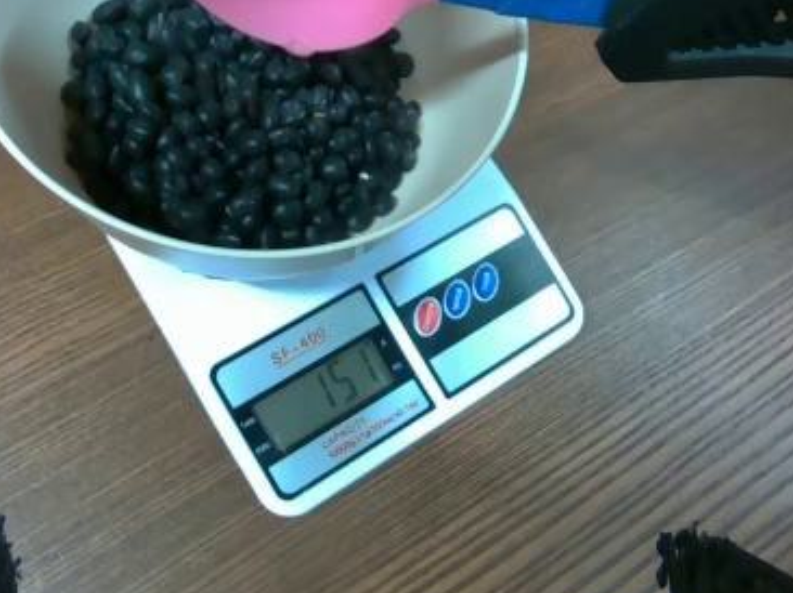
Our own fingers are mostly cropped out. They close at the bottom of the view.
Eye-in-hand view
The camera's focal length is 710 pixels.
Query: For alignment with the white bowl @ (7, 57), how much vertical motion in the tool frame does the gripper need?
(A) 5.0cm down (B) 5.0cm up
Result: B
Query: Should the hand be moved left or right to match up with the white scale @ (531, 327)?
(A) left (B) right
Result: B
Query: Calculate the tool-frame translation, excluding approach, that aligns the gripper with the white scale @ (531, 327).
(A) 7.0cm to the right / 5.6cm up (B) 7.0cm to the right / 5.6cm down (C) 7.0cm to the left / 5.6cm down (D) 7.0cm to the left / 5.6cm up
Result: B
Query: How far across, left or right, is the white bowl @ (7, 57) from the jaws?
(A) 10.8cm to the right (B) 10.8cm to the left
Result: B
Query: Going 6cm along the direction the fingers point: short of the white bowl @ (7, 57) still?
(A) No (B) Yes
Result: B
